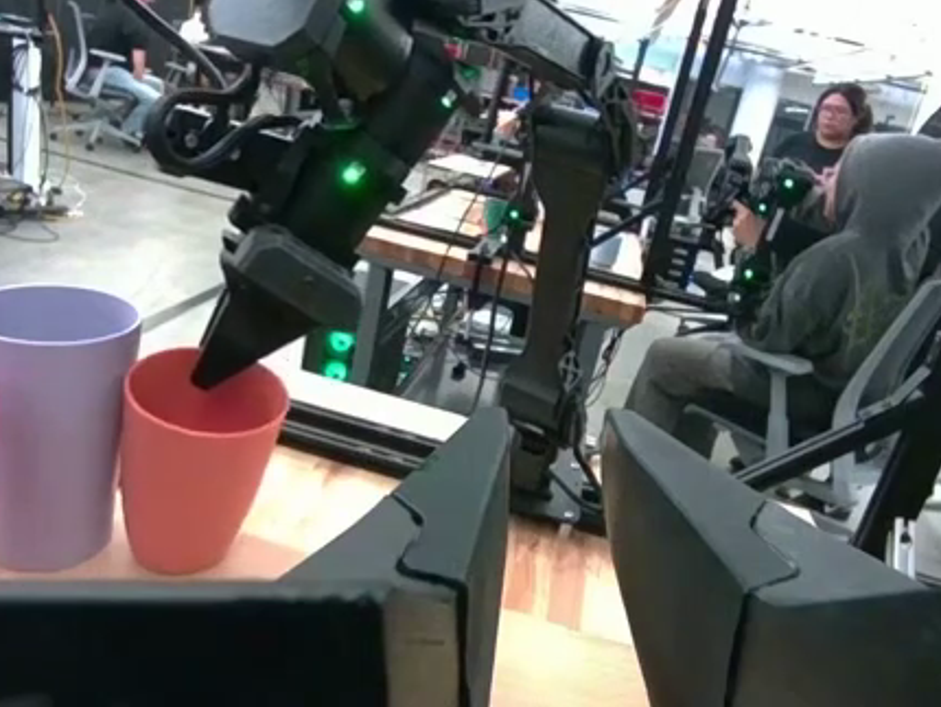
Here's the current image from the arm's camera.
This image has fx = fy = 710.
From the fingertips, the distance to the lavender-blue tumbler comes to 302 millimeters.
